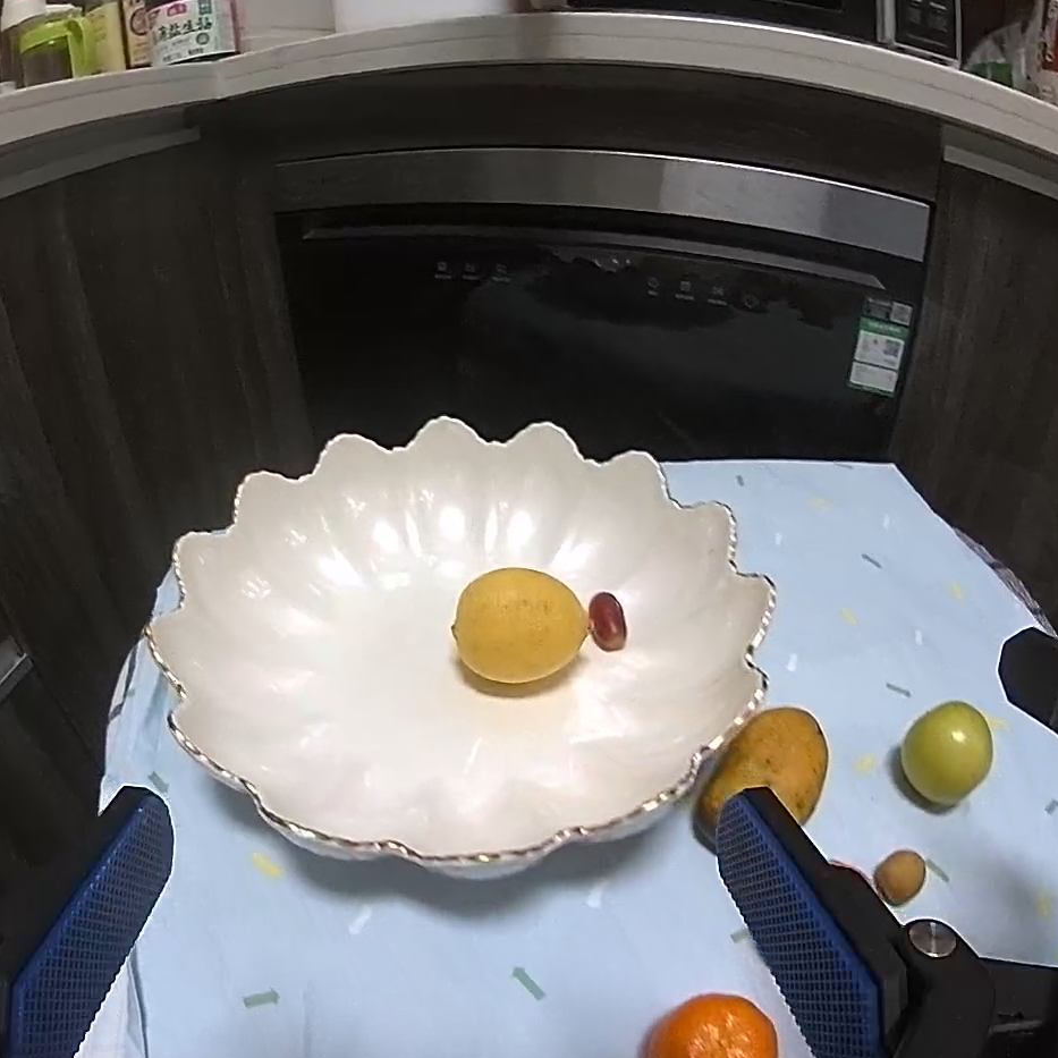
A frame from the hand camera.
[request] Imagine a barrier running down the left edge of the frame. Which would be nearer to it sideways, the yellow lemon seen at column 518, row 625 or the mango seen at column 771, row 761?
[reply] the yellow lemon
[request] To slide the green apple seen at column 947, row 753 toward the yellow lemon seen at column 518, row 625, which way do I push it, left or right, from the camera's view?
[reply] left
[request] Is a small rightward camera yaw a good way to centre the mango seen at column 771, row 761?
[reply] yes
[request] Which direction, right or left, would you tug the white scalloped bowl seen at column 340, row 736 to get it farther from the middle of the image?
[reply] left
